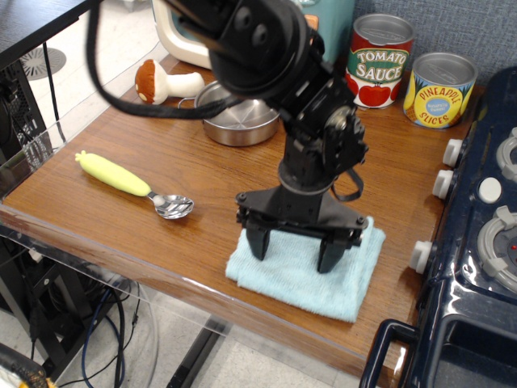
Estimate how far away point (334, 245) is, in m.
0.375
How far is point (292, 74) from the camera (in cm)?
20.7
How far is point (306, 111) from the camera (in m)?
0.249
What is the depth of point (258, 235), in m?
0.388
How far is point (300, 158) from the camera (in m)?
0.314
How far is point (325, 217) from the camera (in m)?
0.370
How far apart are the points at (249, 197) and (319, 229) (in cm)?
6.1
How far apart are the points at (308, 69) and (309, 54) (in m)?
0.027
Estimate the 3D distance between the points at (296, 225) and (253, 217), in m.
0.037
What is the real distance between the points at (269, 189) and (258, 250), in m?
0.057
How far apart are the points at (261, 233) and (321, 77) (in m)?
0.166
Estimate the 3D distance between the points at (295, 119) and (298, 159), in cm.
7.1
